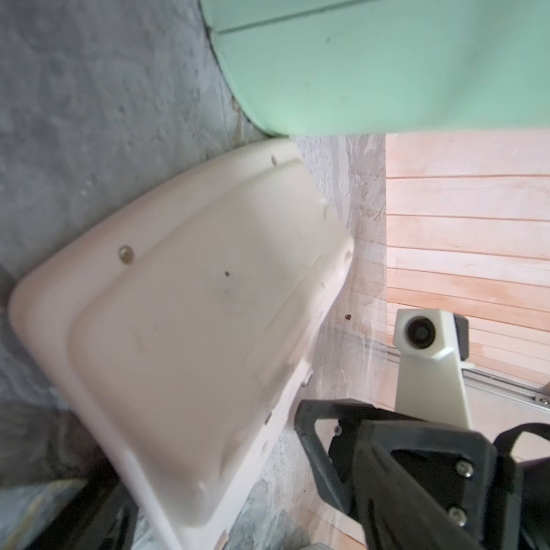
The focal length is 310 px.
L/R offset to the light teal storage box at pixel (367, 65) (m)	0.029 to the right
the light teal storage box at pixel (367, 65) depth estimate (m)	0.075
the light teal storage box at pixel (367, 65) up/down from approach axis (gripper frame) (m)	0.098 up
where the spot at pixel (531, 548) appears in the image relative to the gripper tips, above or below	below
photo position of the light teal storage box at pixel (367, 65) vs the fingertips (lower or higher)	higher
